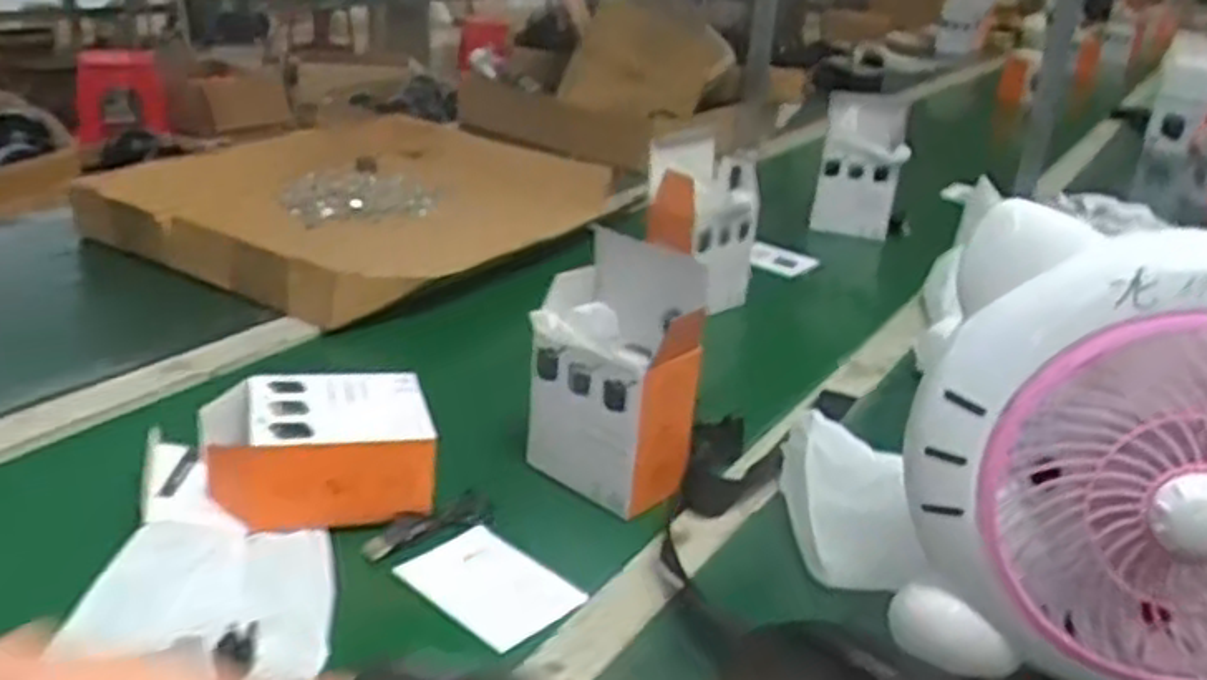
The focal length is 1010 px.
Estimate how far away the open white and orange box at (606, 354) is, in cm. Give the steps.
Opposite edges: (628, 236), (597, 505)
Actual span ~ 19.1 cm
Apparent span = sqrt((628 - 597)**2 + (505 - 236)**2) = 271 px
Depth = focal length * actual span / apparent span = 1010 * 19.1 / 271 = 71.2 cm
